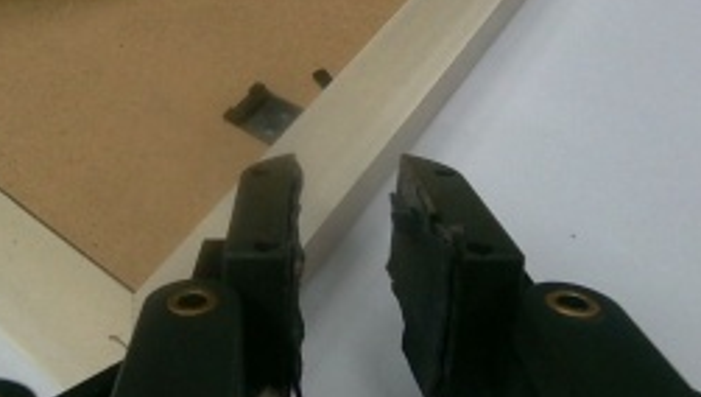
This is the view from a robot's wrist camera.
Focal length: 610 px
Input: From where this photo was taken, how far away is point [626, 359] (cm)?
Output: Maybe 6.5 cm.
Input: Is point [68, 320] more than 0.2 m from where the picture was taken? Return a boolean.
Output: False
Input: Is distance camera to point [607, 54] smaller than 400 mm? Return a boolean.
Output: True
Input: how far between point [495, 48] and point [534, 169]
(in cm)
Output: I'd say 4.6 cm.
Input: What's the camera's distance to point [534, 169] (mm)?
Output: Its depth is about 168 mm.
